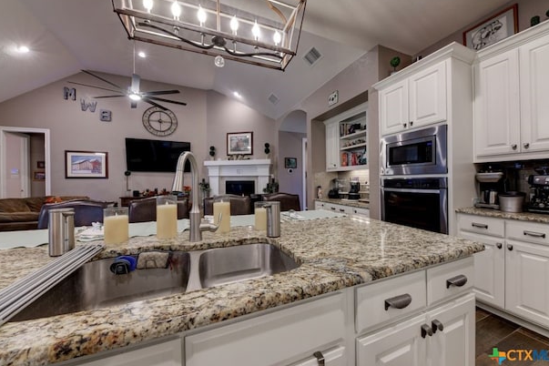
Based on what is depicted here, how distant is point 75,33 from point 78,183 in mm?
3171

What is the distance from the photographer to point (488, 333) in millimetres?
1663

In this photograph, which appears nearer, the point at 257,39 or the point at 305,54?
the point at 257,39

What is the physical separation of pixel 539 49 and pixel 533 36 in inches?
4.2

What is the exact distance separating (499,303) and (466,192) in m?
0.91

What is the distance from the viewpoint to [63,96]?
5.37 metres

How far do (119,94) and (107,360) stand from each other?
6.79 m

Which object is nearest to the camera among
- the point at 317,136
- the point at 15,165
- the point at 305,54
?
the point at 305,54

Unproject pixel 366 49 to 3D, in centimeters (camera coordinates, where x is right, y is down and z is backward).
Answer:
(115, -167, -282)

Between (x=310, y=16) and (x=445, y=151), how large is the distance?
1.98 m

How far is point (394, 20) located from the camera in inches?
91.6

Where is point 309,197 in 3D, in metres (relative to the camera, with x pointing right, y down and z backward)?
(0.67, 0.27, -4.34)

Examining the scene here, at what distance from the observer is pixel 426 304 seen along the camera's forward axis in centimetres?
83

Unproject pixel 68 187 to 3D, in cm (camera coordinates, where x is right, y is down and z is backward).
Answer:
(-472, 9, -540)

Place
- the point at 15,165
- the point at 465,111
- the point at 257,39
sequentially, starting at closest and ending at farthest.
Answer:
the point at 257,39 → the point at 465,111 → the point at 15,165

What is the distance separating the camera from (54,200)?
4419mm

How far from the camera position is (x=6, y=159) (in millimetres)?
4967

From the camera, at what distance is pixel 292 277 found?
26.1 inches

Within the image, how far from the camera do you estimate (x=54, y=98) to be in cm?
530

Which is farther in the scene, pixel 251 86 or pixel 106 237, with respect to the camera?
pixel 251 86

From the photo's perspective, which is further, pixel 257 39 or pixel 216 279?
pixel 257 39

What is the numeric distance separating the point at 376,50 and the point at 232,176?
180 inches

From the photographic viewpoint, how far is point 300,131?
6.58 metres
